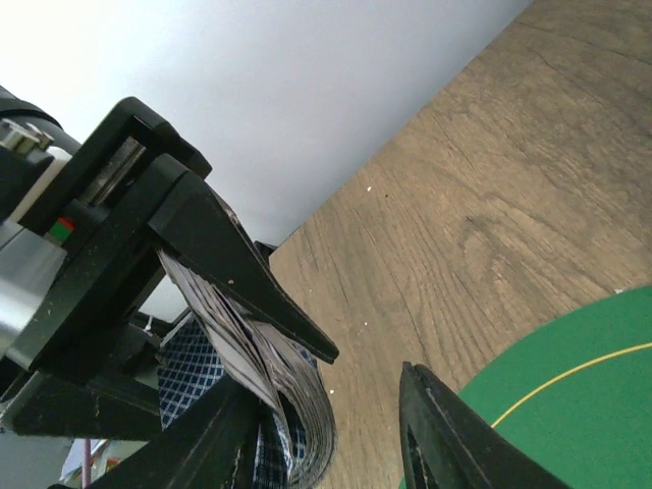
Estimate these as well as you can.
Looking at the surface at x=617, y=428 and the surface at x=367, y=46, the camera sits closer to the surface at x=617, y=428.
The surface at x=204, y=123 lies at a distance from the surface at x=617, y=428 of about 55.2 cm.
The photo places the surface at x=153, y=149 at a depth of 11.9 cm.
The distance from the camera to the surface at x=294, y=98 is 56.1 cm.
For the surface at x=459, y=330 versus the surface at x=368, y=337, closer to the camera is the surface at x=459, y=330.
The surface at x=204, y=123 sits 56.2 cm from the camera.
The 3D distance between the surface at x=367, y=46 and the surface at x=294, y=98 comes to 12.0 cm.
